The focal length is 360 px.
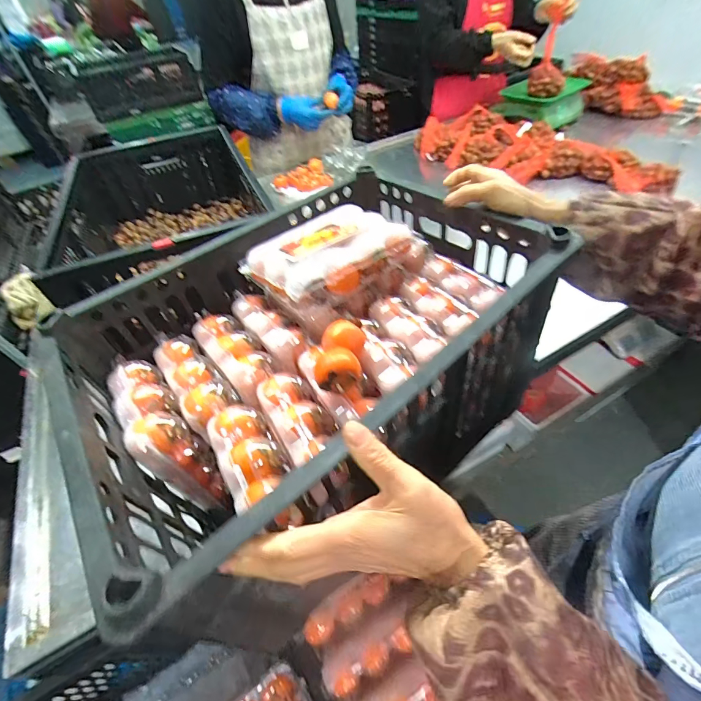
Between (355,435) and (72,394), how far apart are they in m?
0.259

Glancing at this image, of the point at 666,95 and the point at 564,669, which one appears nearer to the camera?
the point at 564,669

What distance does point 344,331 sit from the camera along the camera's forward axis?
0.360m

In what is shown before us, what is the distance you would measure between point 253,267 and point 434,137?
3.625ft

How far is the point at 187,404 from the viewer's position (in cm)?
36.7

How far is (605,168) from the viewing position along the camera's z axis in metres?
1.002

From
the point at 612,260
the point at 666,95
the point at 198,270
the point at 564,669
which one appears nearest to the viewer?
the point at 564,669

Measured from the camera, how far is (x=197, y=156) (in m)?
0.973

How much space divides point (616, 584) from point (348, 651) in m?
0.339

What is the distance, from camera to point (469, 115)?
1.317m

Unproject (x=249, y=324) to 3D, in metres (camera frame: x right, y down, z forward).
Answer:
(-0.129, -0.033, 0.452)

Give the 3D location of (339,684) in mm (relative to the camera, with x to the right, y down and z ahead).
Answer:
(-14, 426, 455)

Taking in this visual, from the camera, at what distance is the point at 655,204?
1.138ft

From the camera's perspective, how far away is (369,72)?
173.7 cm

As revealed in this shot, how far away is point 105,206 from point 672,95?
6.230ft

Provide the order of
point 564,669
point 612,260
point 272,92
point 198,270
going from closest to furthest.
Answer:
point 564,669, point 612,260, point 198,270, point 272,92

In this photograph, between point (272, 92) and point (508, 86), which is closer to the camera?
point (272, 92)

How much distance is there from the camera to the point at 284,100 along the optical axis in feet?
3.336

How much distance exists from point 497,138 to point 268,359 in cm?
123.6

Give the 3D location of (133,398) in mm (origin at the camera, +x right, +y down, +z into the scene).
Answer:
(-229, 51, 376)

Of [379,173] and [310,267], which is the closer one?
[310,267]

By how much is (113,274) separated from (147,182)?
540mm

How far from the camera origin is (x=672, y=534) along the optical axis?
0.772 ft
